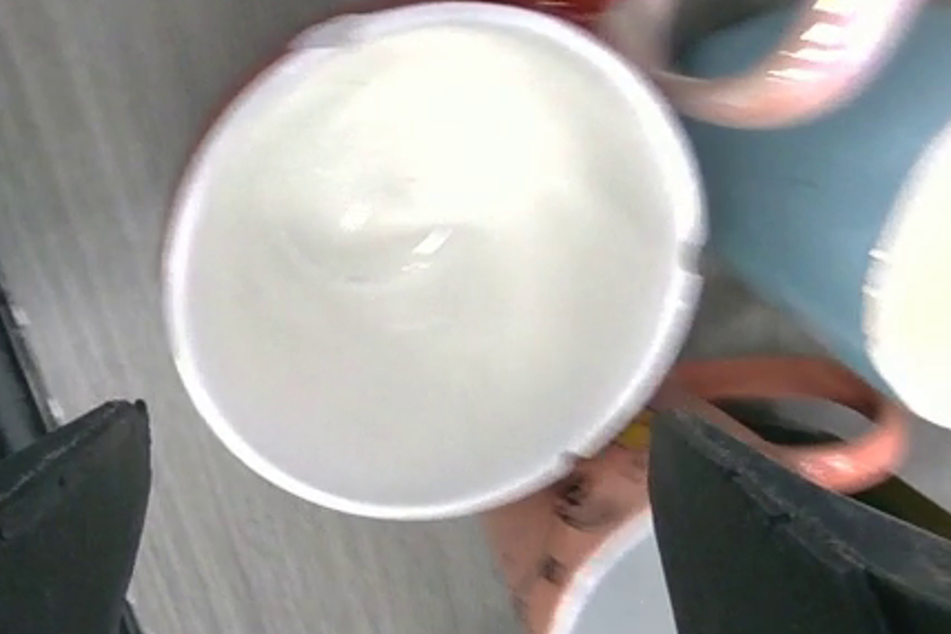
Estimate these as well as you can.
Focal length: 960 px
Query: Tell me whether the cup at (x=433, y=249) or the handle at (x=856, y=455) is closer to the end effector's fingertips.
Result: The cup.
